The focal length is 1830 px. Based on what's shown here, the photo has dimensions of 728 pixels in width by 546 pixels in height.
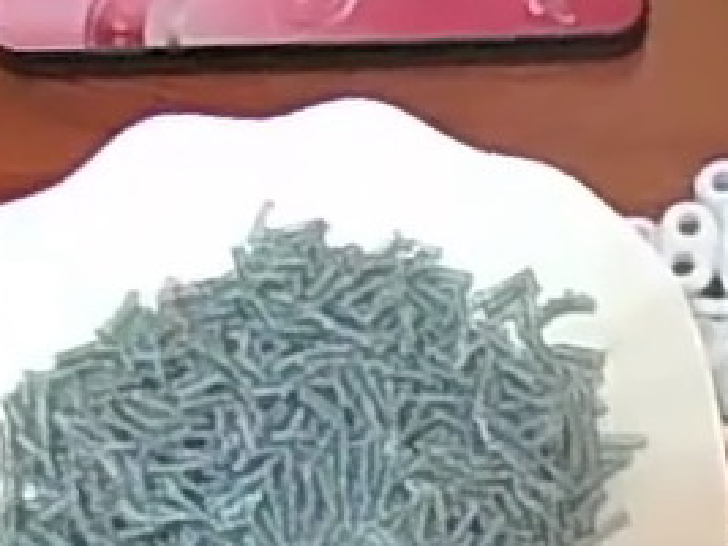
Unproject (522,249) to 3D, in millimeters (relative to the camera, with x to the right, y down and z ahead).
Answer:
(36, -5, 418)

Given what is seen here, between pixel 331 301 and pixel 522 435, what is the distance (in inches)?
2.12

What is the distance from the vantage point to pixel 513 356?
404 mm

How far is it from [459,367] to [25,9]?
0.150 meters

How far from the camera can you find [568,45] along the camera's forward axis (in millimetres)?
462

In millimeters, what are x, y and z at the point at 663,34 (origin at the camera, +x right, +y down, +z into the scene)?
(77, -61, 465)

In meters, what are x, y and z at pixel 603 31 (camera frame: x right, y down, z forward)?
(0.060, -0.060, 0.456)

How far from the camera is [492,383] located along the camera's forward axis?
0.401m

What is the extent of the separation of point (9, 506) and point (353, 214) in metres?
0.102

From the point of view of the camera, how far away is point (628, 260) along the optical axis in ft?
1.342

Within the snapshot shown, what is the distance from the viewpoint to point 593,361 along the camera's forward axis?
401 millimetres

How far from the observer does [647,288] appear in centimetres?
40.6

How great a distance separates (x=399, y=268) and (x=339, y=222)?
0.021 metres

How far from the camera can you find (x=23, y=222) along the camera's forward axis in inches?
16.68

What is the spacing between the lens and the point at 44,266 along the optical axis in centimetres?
42.2

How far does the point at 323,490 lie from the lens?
39.7cm

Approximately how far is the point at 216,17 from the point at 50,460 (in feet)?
0.415

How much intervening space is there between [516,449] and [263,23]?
0.445 feet
